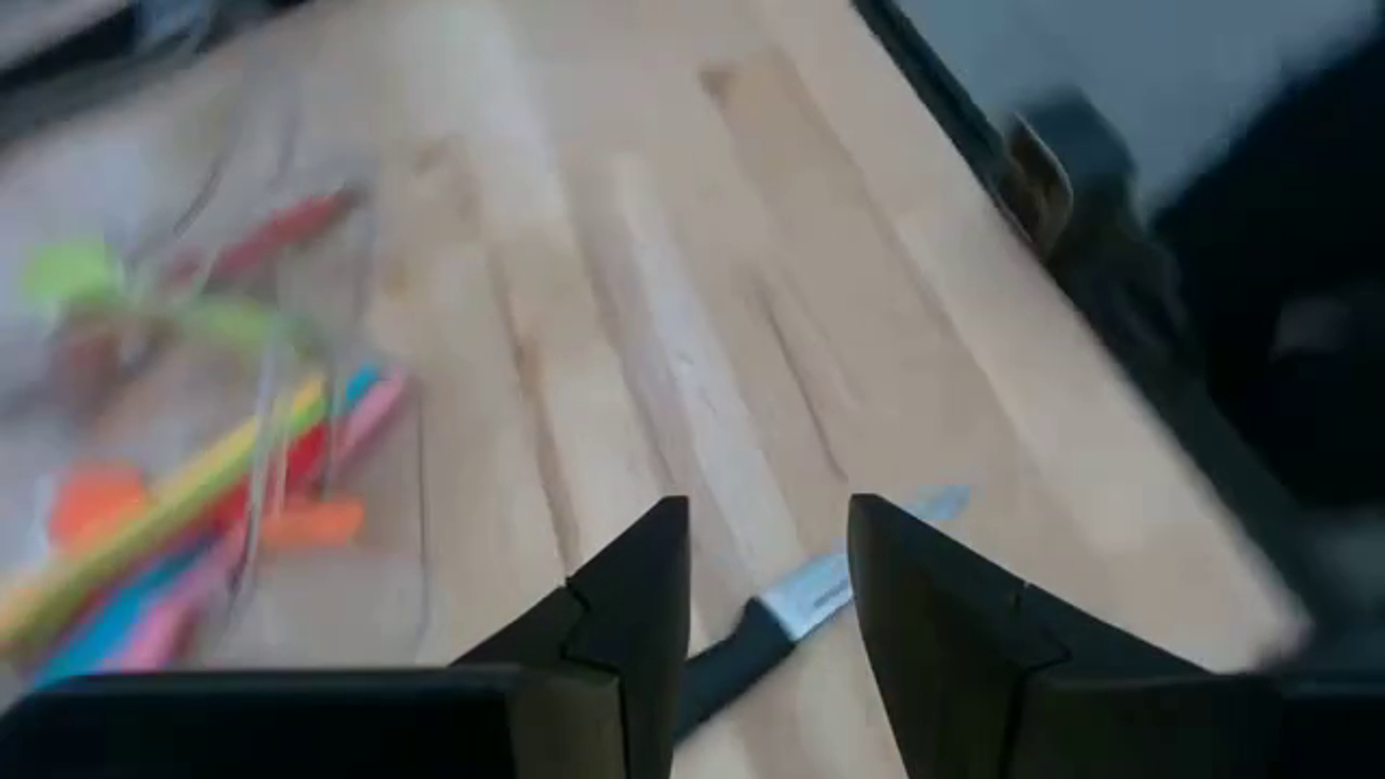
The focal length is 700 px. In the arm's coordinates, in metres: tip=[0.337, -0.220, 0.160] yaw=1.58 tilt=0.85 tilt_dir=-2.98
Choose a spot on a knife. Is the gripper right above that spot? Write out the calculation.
Knife: pixel (812, 606)
Going straight down, the gripper lands at: (806, 658)
Offset right in the image ≈ 0.003 m
Offset up in the image ≈ 0.017 m
Image right, in the arm's axes = (cos(yaw), sin(yaw)) = (cos(1.58), sin(1.58)) = (-0.009, 1.000)
Image up, in the arm's axes = (-sin(yaw), cos(yaw)) = (-1.000, -0.009)
Move = offset right * image right + offset up * image up = 0.003 * (-0.009, 1.000) + 0.017 * (-1.000, -0.009) = (-0.017, 0.003) m
Goal = tip + move = (0.337, -0.220) + (-0.017, 0.003) = (0.320, -0.217) m
Distance to move = sqrt((-0.017)^2 + 0.003^2) = 0.017 m
Lined up (within 0.02 m)? 0.017 < 0.02, so yes
